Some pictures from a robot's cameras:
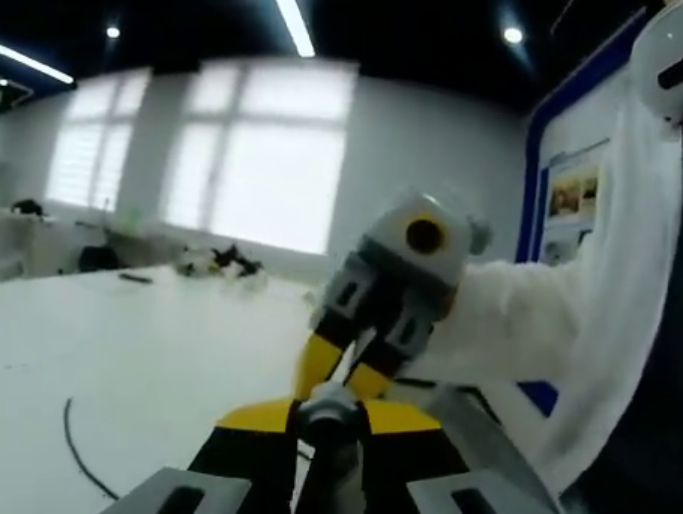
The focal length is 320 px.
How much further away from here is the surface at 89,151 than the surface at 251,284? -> 3.0 feet
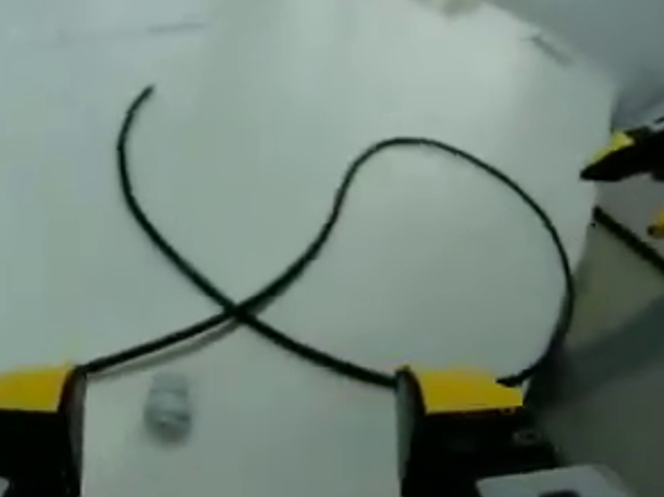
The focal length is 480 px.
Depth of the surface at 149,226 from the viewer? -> 1.0 feet
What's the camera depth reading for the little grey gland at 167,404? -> 0.8 feet
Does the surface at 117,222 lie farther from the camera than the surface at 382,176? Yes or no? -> No
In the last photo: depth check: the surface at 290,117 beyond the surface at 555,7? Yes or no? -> No
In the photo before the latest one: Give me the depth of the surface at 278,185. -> 8.7 feet
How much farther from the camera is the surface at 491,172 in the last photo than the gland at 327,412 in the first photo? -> 1.5 feet
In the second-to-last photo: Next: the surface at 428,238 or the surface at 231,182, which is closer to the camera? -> The surface at 428,238
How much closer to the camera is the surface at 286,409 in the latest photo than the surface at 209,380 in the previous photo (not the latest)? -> 1.2 feet
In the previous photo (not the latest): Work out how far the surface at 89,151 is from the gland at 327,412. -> 13.5 feet
